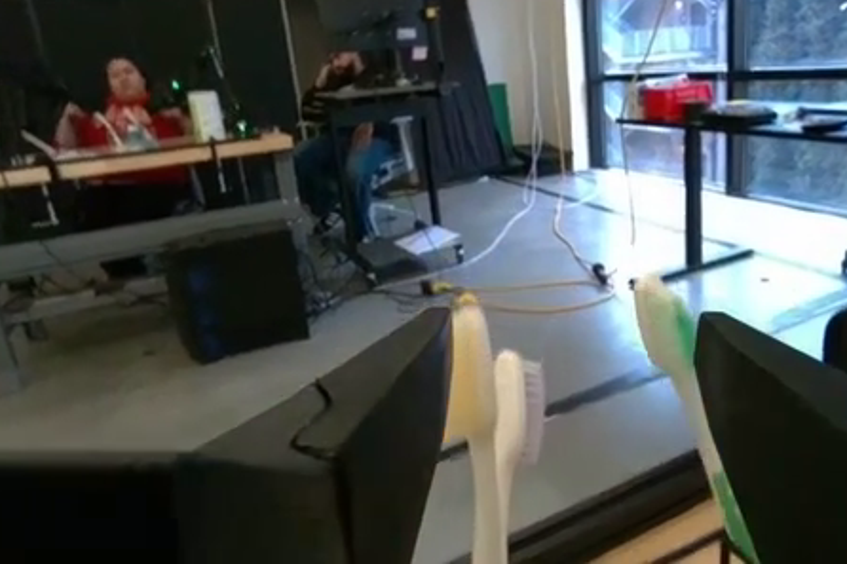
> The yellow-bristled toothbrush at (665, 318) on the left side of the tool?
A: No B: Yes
A
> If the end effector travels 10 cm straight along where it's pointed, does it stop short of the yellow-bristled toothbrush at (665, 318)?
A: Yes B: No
B
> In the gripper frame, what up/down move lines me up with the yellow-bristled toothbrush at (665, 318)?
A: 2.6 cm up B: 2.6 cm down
B
